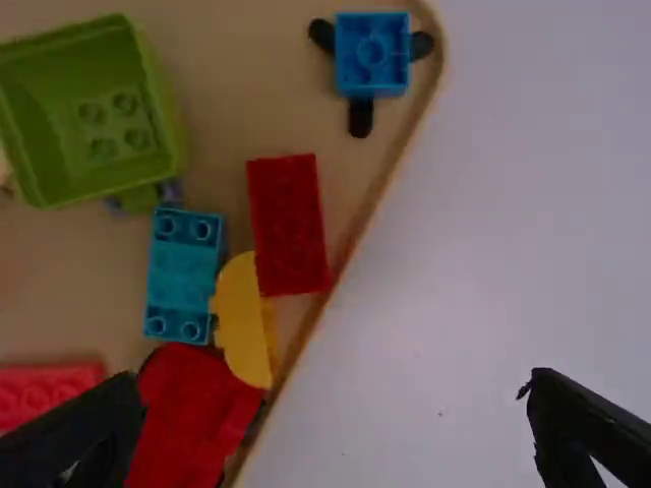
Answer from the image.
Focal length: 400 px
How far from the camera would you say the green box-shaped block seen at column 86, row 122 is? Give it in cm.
Estimated at 17.4 cm.
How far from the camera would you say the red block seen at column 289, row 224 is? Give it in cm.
Estimated at 18.6 cm.
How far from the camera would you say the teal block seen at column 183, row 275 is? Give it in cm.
Estimated at 18.8 cm.
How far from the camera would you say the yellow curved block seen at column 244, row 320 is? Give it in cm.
Estimated at 18.2 cm.
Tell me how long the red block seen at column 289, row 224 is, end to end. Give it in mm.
It measures roughly 64 mm.
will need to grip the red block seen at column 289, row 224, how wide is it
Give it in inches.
Probably around 1.3 in.
